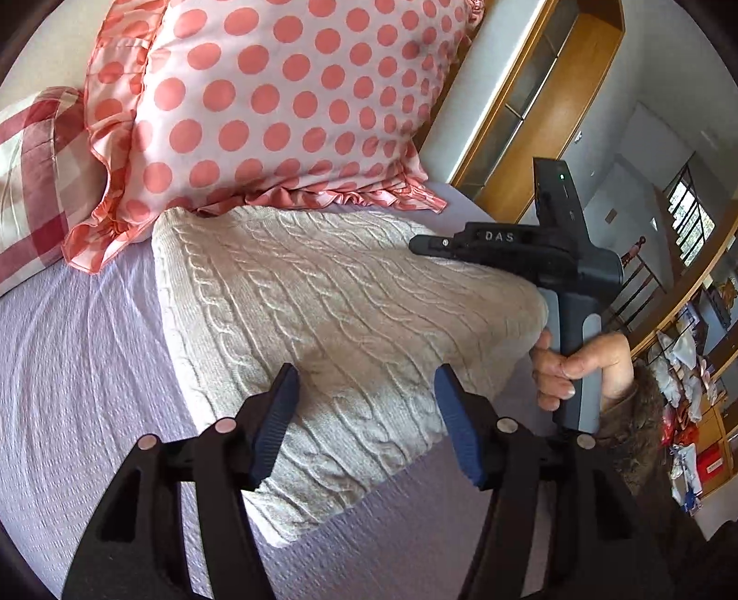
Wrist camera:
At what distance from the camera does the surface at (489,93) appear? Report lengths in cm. About 51.4 centimeters
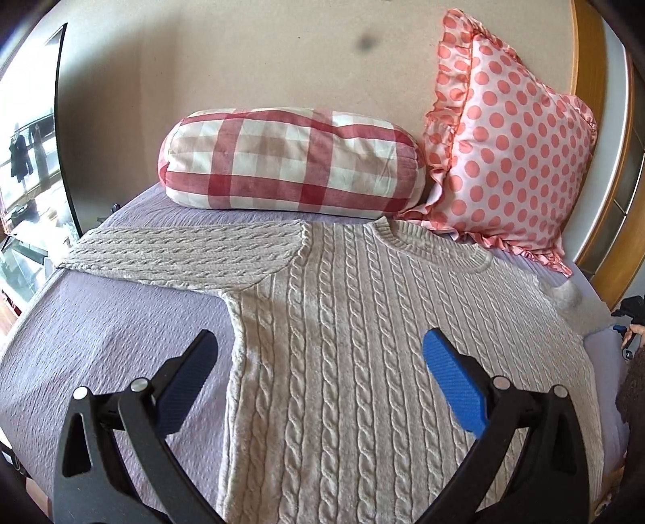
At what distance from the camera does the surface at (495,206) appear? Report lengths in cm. About 34.9 centimeters
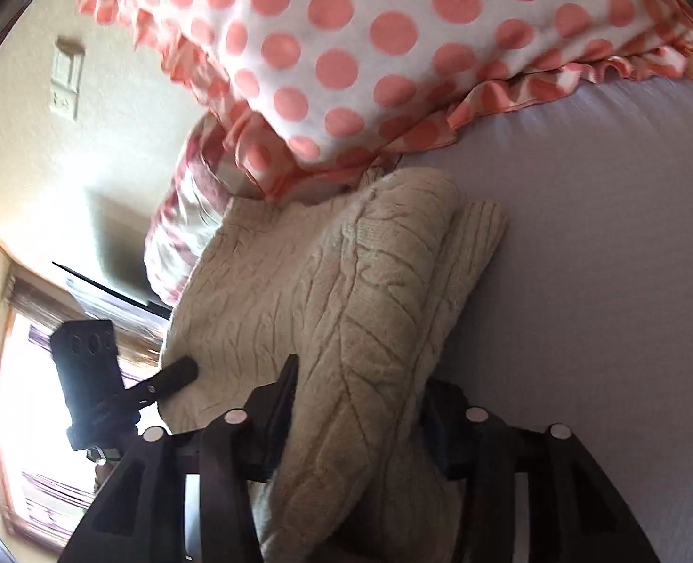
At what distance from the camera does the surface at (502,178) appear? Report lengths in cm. About 13.7 centimeters
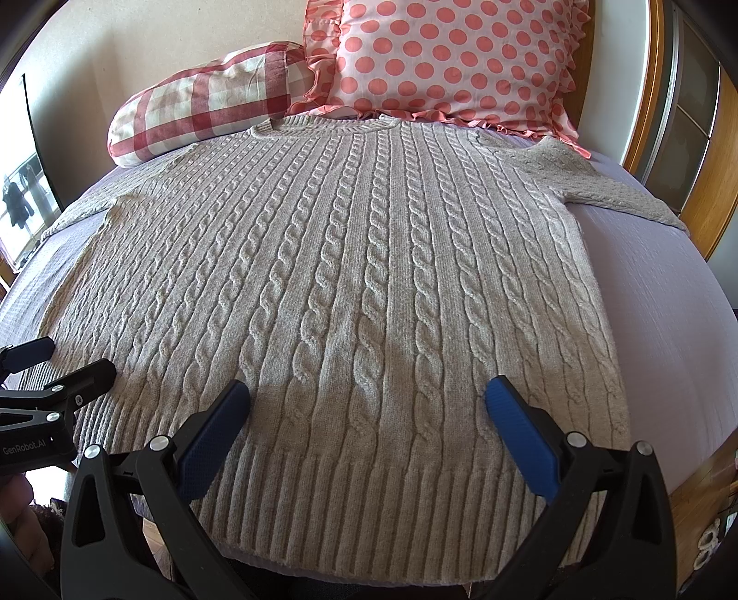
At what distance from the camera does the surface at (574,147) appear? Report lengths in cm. About 35.6 centimeters
